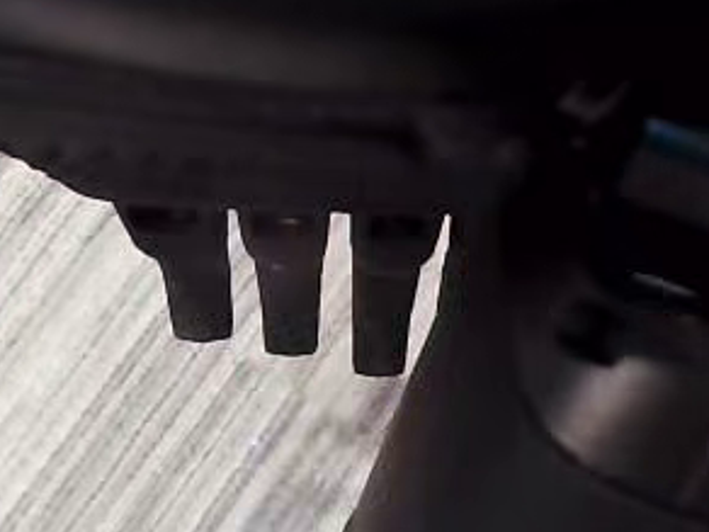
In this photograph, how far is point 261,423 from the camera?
606mm

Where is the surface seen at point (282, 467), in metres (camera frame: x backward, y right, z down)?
(-0.596, -0.061, 0.170)

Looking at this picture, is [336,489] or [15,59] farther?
[336,489]

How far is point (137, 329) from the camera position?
632 millimetres

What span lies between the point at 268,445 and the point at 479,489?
56.4 cm

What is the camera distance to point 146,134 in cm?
6.4

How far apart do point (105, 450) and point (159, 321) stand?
117 millimetres

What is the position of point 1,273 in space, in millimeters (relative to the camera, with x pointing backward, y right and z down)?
(-651, -304, 10)

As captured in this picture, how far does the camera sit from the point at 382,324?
0.17 metres

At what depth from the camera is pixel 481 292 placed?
6.4 cm

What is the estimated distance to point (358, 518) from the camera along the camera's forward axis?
0.08 metres

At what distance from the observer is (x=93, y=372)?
62.5cm

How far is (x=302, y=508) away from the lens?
23.10 inches

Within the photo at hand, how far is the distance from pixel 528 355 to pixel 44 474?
636 mm

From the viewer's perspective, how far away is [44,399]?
62.1 cm

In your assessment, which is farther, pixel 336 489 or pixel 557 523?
pixel 336 489

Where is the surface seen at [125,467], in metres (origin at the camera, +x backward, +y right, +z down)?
(-0.603, -0.193, 0.170)

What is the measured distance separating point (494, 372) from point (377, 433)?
55.6 cm

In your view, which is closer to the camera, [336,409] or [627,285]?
[627,285]

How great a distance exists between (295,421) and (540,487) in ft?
1.85

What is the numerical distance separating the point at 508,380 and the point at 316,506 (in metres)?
0.56
